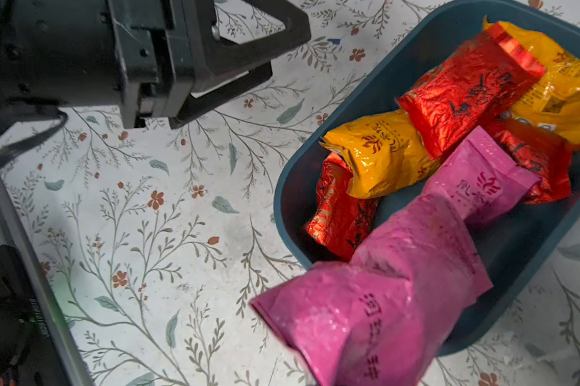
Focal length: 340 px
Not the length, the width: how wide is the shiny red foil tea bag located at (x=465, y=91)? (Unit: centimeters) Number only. 5
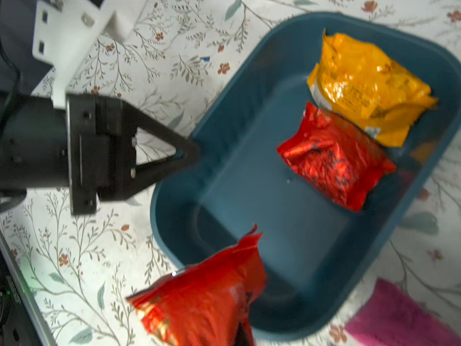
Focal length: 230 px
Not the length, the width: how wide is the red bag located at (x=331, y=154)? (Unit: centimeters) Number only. 8
